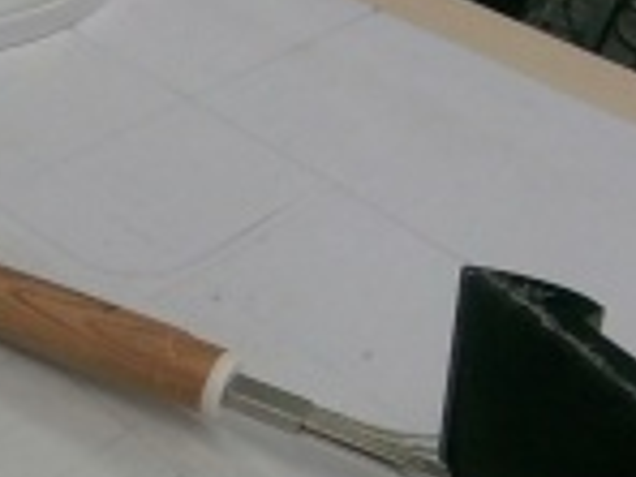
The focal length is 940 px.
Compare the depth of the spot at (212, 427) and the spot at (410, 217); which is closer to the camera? spot at (212, 427)
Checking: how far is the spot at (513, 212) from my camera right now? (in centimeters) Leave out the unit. 35
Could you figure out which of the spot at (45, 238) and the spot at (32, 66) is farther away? spot at (32, 66)
